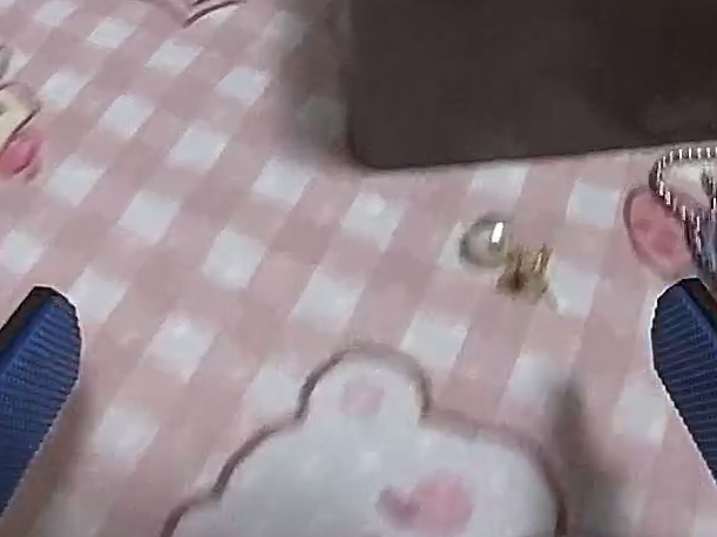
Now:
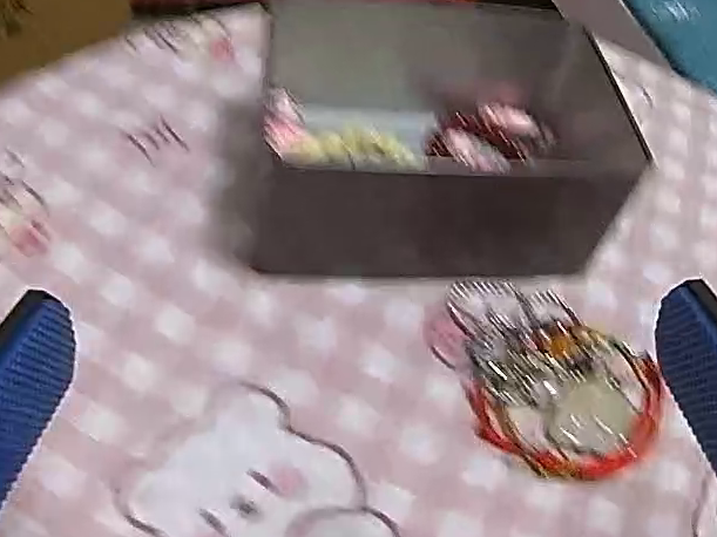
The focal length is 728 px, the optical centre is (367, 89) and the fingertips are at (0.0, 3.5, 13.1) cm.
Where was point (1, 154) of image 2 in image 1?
out of view
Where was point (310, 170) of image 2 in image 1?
out of view
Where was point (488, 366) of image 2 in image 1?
out of view
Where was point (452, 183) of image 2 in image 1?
out of view
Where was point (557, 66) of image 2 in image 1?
out of view
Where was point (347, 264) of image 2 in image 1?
[492, 139]
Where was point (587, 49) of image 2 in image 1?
out of view
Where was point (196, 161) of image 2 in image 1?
[254, 18]
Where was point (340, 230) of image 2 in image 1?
[475, 85]
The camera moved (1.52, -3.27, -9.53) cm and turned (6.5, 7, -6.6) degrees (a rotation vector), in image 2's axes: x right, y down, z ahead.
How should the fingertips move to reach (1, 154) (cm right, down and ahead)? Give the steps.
Match in image 1: out of view, so can't triangulate
Depth by eye ~ 28.5 cm
Right of the camera ~ -15.8 cm
Down from the camera ~ 2.8 cm
From the fingertips = (right, down, depth) - fingertips = (-15.8, 2.8, 28.5) - (0.0, 3.5, 13.1) = (-15.8, -0.7, 15.4) cm
If I closed now, would that point be between the fingertips? no
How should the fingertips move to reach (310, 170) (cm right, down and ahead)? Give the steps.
Match in image 1: out of view, so can't triangulate
Depth by eye ~ 22.9 cm
Right of the camera = (x - centre x) * depth / focal length = (310 - 367) * 22.9 / 728 = -1.8 cm
Down from the camera = (y - centre y) * depth / focal length = (170 - 89) * 22.9 / 728 = 2.5 cm
From the fingertips = (right, down, depth) - fingertips = (-1.8, 2.5, 22.9) - (0.0, 3.5, 13.1) = (-1.8, -1.0, 9.8) cm
If I closed now, would that point be between the fingertips? no
